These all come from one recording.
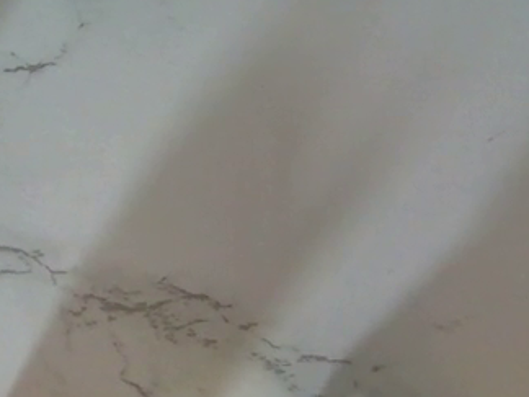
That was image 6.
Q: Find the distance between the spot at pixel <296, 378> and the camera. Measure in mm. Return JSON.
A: {"result_mm": 124}
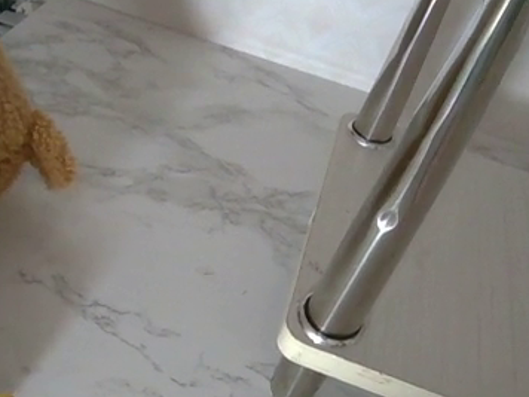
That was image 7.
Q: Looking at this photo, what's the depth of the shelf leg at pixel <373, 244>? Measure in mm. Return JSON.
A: {"result_mm": 228}
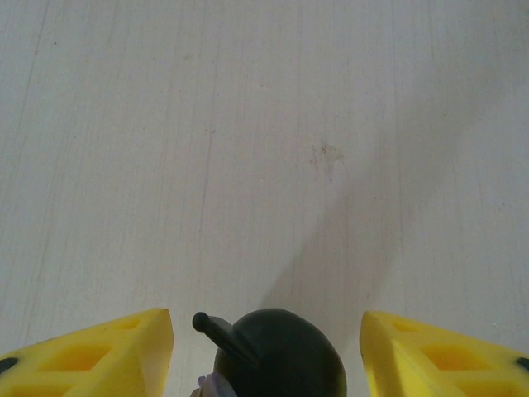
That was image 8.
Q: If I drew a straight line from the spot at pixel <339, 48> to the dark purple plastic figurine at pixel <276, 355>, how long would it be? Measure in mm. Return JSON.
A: {"result_mm": 131}
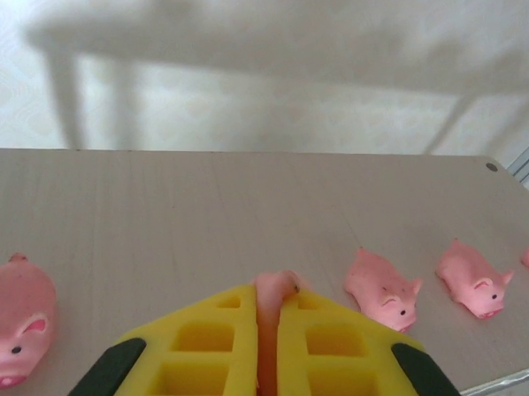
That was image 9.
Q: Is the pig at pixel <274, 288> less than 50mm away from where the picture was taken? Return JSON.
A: {"result": false}
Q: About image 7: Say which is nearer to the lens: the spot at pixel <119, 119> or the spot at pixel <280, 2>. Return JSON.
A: {"result": "spot at pixel <119, 119>"}
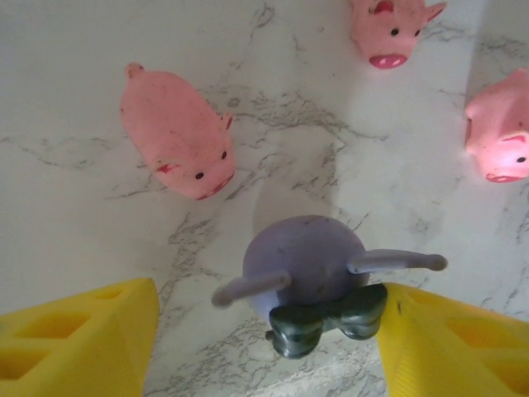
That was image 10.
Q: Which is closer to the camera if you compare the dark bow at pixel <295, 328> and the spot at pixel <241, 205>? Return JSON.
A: {"result": "dark bow at pixel <295, 328>"}
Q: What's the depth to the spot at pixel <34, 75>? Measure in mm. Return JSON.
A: {"result_mm": 121}
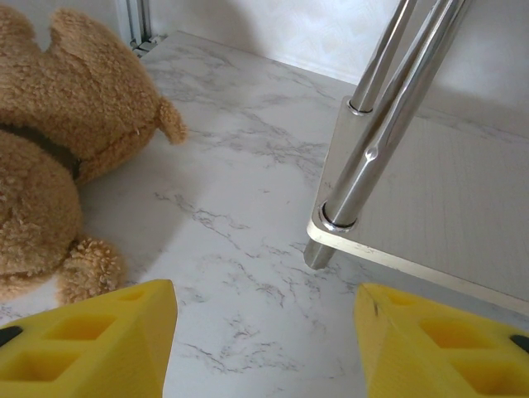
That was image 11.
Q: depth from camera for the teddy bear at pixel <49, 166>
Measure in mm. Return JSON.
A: {"result_mm": 222}
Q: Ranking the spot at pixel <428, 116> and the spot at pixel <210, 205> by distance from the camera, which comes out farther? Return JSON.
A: {"result": "spot at pixel <428, 116>"}
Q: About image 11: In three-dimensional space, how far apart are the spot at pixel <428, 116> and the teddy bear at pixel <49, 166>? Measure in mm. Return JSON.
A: {"result_mm": 491}
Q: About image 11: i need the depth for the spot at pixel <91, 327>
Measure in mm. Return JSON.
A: {"result_mm": 72}
